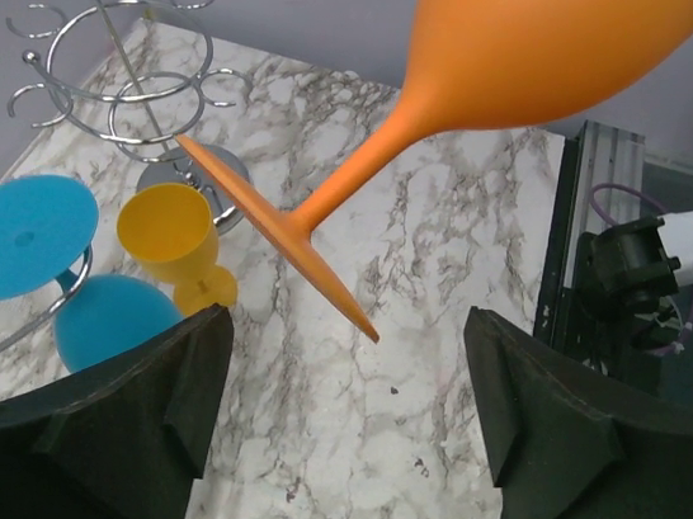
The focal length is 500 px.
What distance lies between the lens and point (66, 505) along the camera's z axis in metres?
0.07

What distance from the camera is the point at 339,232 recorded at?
0.65 m

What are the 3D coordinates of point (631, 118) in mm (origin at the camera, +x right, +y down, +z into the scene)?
(424, -210, 714)

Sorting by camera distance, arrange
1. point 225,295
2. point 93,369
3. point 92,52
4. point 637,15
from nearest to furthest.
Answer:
point 93,369 < point 637,15 < point 225,295 < point 92,52

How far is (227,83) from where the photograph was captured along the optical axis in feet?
2.52

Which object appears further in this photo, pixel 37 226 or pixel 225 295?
pixel 225 295

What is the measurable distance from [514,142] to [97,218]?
62.9cm

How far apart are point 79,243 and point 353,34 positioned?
629 mm

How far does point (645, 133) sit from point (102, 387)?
83.4cm

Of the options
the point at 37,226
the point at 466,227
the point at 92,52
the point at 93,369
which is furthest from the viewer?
the point at 92,52

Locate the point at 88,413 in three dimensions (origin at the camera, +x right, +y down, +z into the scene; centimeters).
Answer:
(-3.9, 2.3, 7.7)

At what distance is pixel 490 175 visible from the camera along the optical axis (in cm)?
70.1

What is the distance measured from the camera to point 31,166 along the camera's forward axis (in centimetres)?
68.3

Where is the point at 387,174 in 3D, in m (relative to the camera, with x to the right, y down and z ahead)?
(0.058, -0.119, 0.695)

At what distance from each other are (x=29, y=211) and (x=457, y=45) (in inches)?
9.23

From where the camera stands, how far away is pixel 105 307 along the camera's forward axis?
0.30 metres

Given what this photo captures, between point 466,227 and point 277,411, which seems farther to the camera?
point 466,227

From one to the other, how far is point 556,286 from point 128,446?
614 millimetres

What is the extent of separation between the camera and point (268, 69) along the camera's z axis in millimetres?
785

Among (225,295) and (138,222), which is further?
(225,295)

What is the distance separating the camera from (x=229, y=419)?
536 mm

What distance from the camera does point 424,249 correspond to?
0.64m

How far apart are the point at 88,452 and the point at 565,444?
2.86 inches
